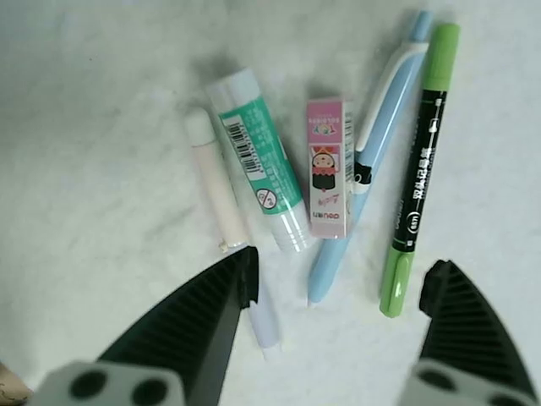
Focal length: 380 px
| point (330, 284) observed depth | 19.5 cm |
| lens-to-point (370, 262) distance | 19.6 cm |
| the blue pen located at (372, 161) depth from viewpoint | 16.5 cm |
